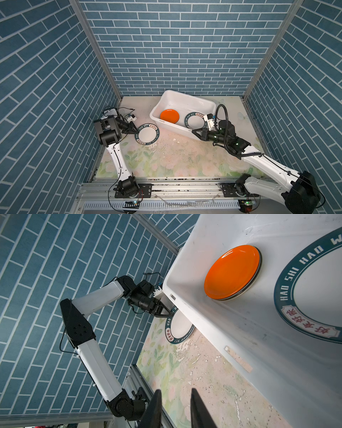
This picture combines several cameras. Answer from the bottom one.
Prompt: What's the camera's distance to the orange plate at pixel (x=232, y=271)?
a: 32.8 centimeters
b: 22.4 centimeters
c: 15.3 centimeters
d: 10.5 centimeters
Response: a

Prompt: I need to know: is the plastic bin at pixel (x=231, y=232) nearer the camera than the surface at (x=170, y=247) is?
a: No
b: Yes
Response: b

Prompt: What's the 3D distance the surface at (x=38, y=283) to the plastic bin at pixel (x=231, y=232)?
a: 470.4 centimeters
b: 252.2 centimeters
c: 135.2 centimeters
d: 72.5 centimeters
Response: d

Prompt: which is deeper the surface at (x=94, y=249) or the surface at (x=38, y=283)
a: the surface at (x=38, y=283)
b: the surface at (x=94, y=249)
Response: b

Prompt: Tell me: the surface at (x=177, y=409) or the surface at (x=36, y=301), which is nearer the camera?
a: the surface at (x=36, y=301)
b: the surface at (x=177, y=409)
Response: b

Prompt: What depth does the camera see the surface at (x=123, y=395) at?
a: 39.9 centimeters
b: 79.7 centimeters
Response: a

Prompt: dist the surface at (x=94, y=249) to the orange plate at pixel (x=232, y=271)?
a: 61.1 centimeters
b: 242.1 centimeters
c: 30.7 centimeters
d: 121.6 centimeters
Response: a

